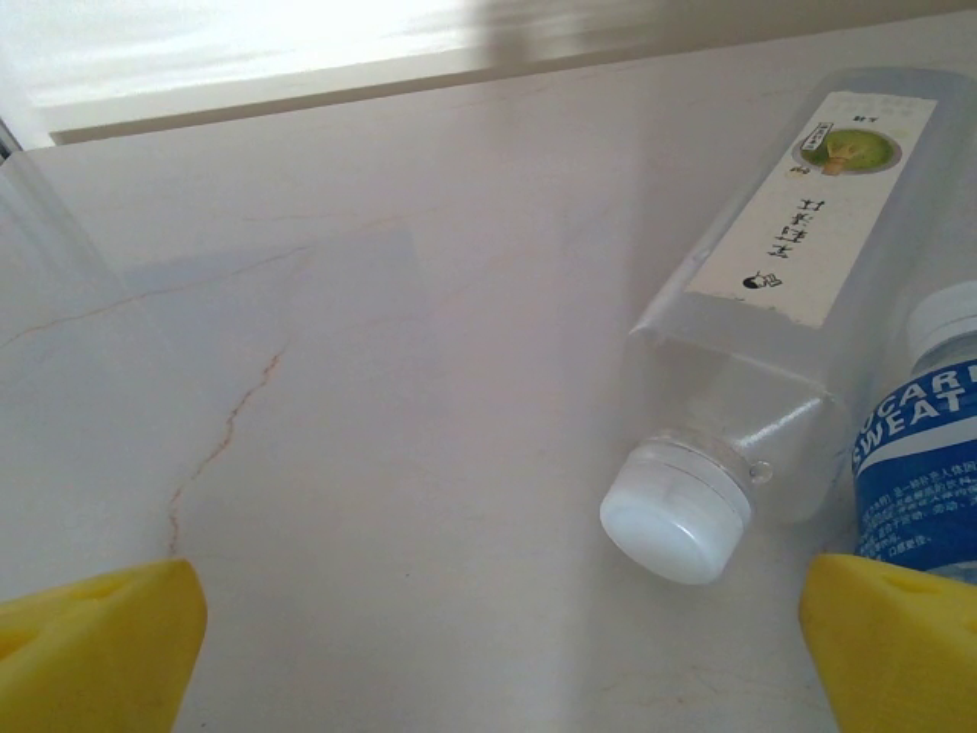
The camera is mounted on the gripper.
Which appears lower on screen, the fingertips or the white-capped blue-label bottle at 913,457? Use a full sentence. The fingertips are lower in the frame.
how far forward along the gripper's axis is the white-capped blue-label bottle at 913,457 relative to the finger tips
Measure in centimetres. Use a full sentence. The axial distance from the jaws to the white-capped blue-label bottle at 913,457 is 3.4 cm.
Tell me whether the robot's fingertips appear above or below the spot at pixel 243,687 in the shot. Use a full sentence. The robot's fingertips appear above the spot at pixel 243,687 in the shot.
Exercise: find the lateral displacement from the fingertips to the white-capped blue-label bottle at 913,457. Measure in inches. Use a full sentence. To line the gripper up with the white-capped blue-label bottle at 913,457, it needs to move 3.4 in to the right.
